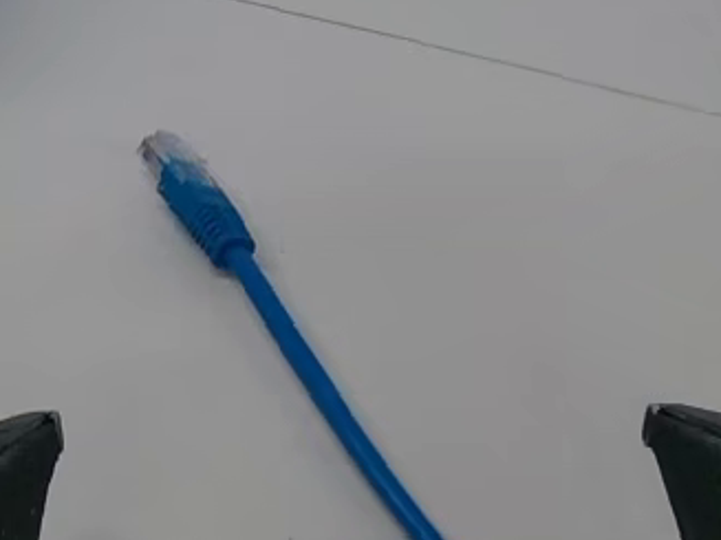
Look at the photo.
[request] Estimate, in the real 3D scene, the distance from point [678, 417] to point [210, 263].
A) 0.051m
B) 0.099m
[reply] B
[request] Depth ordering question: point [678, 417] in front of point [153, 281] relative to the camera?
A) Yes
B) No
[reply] A
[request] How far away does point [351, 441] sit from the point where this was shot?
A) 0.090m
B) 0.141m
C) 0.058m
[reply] B
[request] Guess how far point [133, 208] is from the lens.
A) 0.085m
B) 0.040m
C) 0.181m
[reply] C
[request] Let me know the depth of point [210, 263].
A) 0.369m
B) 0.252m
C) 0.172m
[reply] C
